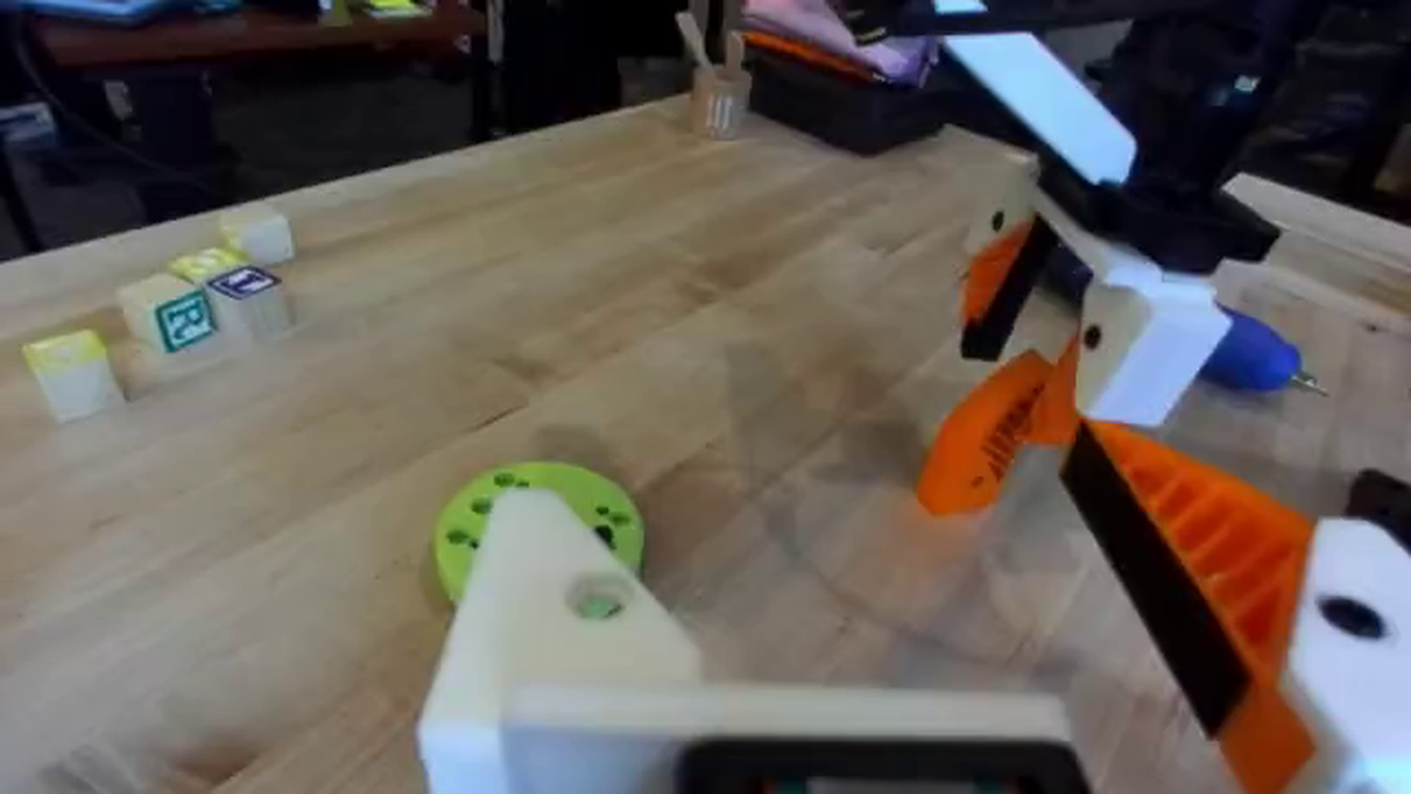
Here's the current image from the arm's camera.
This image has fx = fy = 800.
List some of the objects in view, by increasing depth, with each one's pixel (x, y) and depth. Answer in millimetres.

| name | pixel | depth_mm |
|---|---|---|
| lime green disc | [594, 497] | 360 |
| wooden alphabet block | [73, 373] | 376 |
| wooden alphabet block | [170, 314] | 427 |
| wooden alphabet block | [250, 303] | 440 |
| wooden alphabet block | [197, 267] | 454 |
| wooden alphabet block | [261, 234] | 504 |
| blue screwdriver | [1251, 356] | 515 |
| wooden cup | [719, 95] | 767 |
| black storage bin | [854, 115] | 788 |

